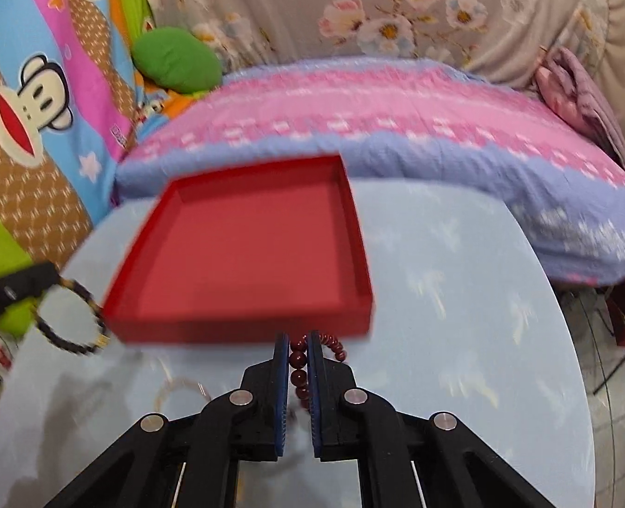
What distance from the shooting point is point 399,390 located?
19.2cm

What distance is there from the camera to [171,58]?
680 mm

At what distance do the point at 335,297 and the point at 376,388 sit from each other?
9.2 cm

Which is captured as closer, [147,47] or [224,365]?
[224,365]

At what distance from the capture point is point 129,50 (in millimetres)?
583

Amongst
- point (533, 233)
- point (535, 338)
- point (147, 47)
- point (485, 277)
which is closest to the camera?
point (535, 338)

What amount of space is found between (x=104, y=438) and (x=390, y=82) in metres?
0.984

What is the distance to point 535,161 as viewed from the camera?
37.6 centimetres

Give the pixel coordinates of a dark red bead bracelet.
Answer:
(299,371)

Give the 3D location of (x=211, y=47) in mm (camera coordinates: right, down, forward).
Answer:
(-374, -808, 857)

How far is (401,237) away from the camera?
1.003 feet

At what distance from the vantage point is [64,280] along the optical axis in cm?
12.9

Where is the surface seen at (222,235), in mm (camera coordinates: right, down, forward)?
(-109, -23, 340)

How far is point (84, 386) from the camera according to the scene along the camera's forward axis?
20.3 centimetres

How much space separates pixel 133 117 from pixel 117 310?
57.3 cm

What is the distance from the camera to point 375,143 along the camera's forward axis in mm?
410

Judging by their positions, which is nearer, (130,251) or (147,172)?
(130,251)

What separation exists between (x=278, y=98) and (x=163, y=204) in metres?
0.455
